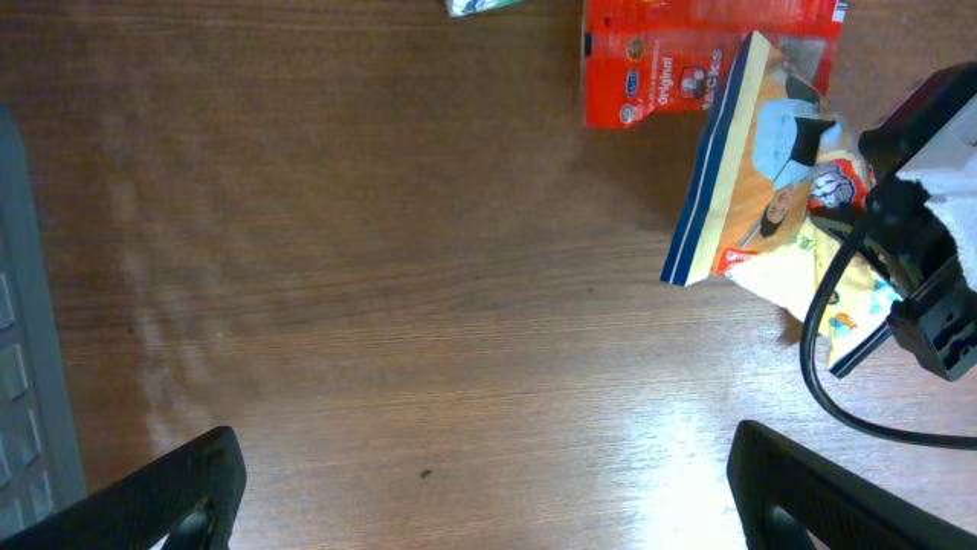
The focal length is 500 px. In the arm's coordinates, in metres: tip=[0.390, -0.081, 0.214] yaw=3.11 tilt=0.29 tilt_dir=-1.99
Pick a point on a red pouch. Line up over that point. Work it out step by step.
Red pouch: pixel (660, 43)
Going straight down, the gripper lands at: (449, 261)
Error right in the picture ≈ 0.114 m
Error up in the picture ≈ 0.125 m
Picture right, in the arm's axes = (cos(yaw), sin(yaw)) = (cos(3.11), sin(3.11)) = (-1.000, 0.032)
Picture up, in the arm's axes = (-sin(yaw), cos(yaw)) = (-0.032, -1.000)
Move = error right × picture right + error up × picture up = 0.114 × (-1.000, 0.032) + 0.125 × (-0.032, -1.000) = (-0.118, -0.121) m
Target = tip + move = (0.390, -0.081) + (-0.118, -0.121) = (0.272, -0.202) m
Length of the move = √((-0.118)² + (-0.121)²) = 0.169 m
Lined up before the move (within 0.02 m)? 0.169 ≥ 0.02, so no
